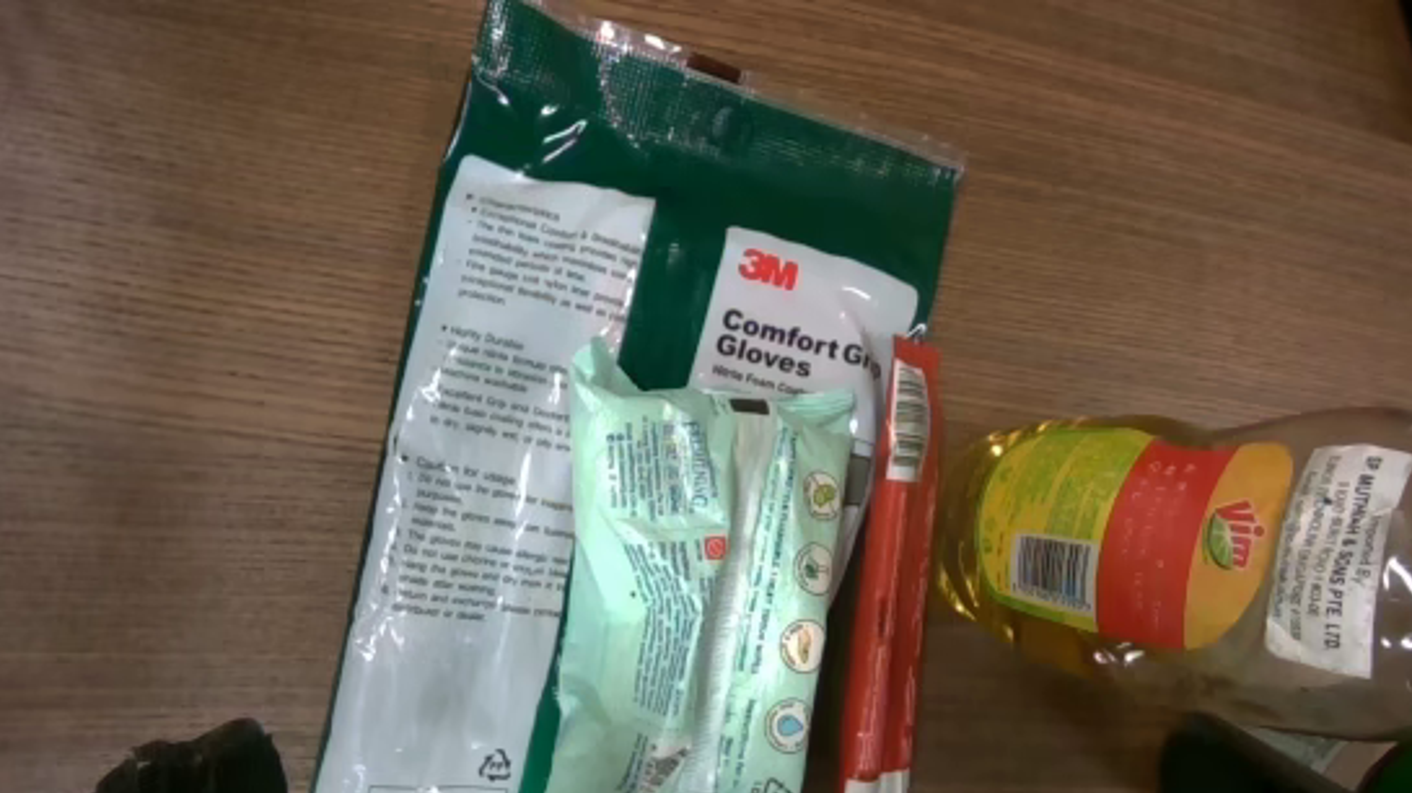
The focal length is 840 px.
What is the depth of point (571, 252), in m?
0.21
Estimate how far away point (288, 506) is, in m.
0.21
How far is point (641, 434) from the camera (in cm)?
19.1
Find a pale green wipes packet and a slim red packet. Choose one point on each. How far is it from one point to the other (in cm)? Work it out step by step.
Pale green wipes packet: at (711, 470), depth ≈ 19.4 cm
Slim red packet: at (884, 662), depth ≈ 23.2 cm
Gap in the image plane ≈ 7.1 cm
Depth gap = 23.2 - 19.4 = 3.8 cm
Total distance = √(gap in the image plane² + depth gap²) = √(7.1² + 3.8²) = 8.1 cm
